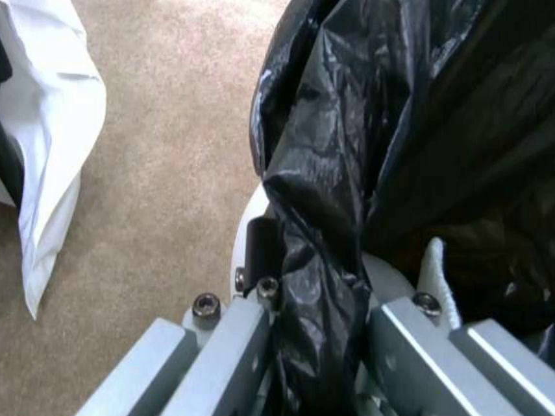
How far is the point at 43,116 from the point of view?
1.188 ft

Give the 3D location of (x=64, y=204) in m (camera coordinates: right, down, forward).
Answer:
(-0.273, -0.004, 0.392)

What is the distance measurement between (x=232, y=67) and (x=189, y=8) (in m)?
0.196

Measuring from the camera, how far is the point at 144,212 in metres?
0.478

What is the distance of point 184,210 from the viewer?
49.1 centimetres

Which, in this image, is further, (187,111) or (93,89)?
(187,111)

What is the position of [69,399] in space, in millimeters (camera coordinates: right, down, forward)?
(-237, 164, 345)

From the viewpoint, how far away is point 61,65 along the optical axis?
318 millimetres

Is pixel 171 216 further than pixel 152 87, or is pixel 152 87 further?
pixel 152 87

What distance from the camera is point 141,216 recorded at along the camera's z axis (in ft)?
1.553

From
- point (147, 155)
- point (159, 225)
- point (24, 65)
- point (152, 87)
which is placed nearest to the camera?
point (24, 65)

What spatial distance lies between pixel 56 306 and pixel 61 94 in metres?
0.200

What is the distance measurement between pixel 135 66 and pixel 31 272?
387 mm

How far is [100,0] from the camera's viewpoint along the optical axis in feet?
2.358

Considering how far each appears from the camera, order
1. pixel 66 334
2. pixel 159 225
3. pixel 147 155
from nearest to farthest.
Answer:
pixel 66 334
pixel 159 225
pixel 147 155

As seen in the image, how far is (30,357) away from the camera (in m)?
0.357

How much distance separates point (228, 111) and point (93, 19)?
363mm

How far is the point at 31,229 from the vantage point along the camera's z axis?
356 millimetres

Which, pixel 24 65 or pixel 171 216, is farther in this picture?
pixel 171 216

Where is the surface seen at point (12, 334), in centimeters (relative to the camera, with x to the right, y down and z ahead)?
(-32.0, 11.5, 36.5)

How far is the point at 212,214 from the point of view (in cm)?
49.8

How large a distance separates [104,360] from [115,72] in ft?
1.423

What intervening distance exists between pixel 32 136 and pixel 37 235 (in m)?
0.089
